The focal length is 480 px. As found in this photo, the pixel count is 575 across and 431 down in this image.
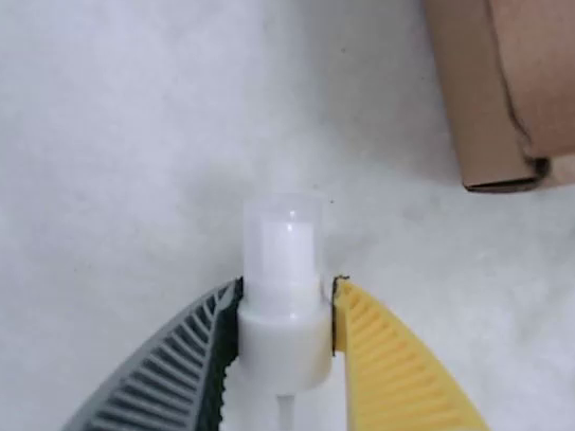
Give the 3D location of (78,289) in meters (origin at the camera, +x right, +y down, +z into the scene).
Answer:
(-0.065, 0.023, 0.149)

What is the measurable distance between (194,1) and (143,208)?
64 mm

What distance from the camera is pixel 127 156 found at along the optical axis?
0.148 m

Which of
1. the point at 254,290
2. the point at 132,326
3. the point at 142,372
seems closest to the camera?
the point at 142,372

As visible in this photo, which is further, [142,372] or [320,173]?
[320,173]

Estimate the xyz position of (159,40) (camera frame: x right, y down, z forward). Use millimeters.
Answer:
(-39, -53, 148)

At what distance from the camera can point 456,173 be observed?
0.136m

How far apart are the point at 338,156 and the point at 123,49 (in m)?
0.074

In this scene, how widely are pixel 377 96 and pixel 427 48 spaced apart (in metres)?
0.019

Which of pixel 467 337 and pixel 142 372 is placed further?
pixel 467 337

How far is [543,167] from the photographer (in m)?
0.090

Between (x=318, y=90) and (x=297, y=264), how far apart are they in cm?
5.6

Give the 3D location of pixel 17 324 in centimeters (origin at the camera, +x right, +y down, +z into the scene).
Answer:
(-8.5, 3.4, 15.2)

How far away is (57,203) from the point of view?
0.495 feet

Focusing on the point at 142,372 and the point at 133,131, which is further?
the point at 133,131

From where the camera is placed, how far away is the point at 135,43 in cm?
14.9

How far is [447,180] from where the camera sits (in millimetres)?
136

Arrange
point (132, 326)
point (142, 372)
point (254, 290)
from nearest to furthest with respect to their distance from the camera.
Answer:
1. point (142, 372)
2. point (254, 290)
3. point (132, 326)

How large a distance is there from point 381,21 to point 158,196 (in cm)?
8.4

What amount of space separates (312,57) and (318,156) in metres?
0.029

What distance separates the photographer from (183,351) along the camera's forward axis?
0.327 ft

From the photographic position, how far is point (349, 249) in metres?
0.139

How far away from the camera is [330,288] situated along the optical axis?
0.139m
